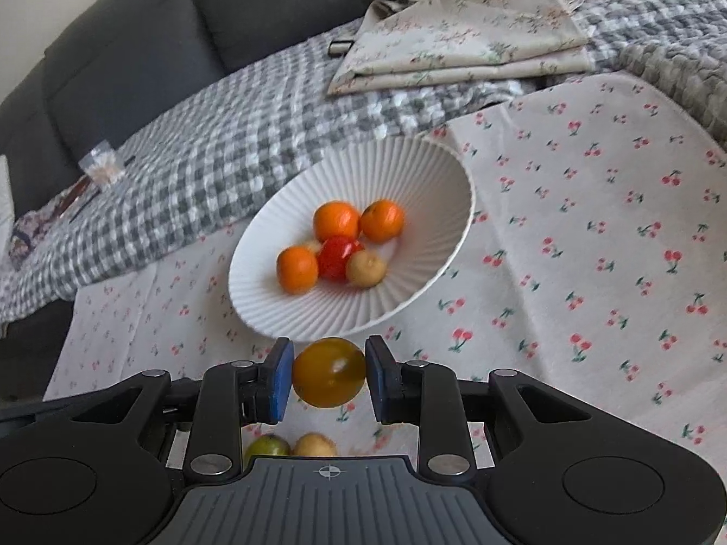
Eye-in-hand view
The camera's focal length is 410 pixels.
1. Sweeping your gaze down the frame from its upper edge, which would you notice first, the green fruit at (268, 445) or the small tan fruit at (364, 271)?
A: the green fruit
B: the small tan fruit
B
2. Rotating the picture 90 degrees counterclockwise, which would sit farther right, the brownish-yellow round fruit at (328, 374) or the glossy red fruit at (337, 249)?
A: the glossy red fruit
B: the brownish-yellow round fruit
B
